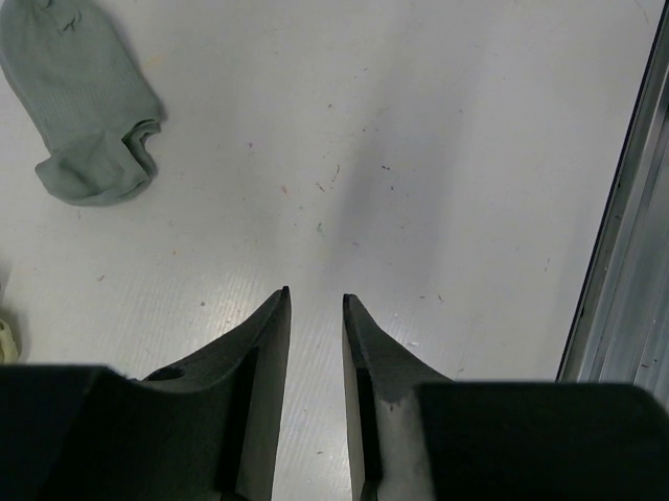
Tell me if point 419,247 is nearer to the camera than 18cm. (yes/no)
No.

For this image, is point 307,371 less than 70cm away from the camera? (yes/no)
Yes.

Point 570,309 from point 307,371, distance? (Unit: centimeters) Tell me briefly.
Approximately 21.3cm.

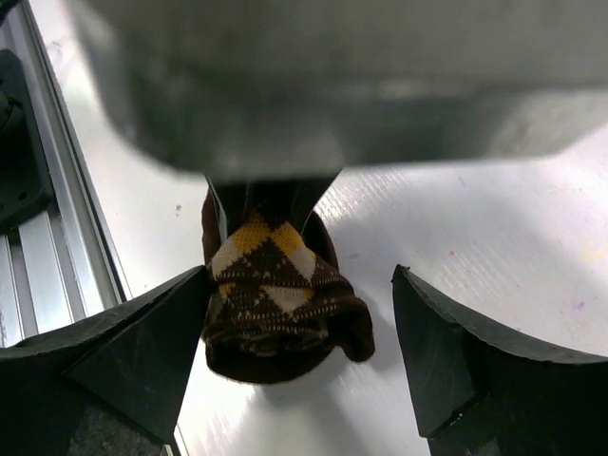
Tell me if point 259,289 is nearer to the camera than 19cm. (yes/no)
Yes.

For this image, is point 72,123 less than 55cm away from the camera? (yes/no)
Yes.

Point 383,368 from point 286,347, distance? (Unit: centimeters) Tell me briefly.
Approximately 5.2cm.

